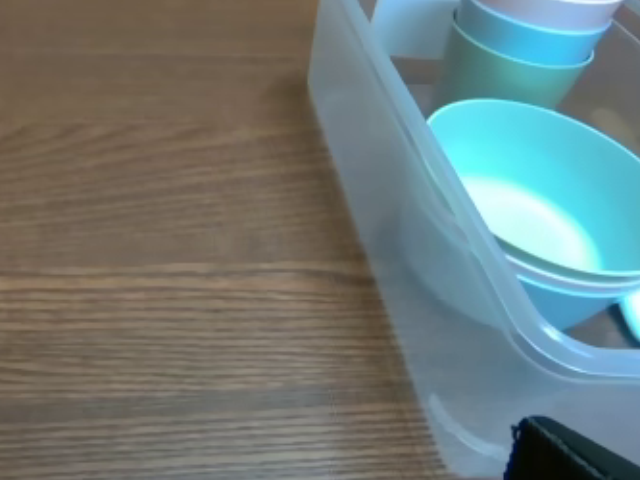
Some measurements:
pixel column 68, row 302 depth estimate: 27.3 cm
pixel column 575, row 50 distance from lens: 34.1 cm
pixel column 177, row 446 depth: 23.9 cm
more distant: pixel column 523, row 24 or pixel column 418, row 260: pixel column 523, row 24
distance from pixel column 237, row 456 to pixel column 418, row 260: 11.2 cm
depth of pixel column 389, row 202: 30.4 cm
camera depth of pixel column 237, row 456: 24.3 cm
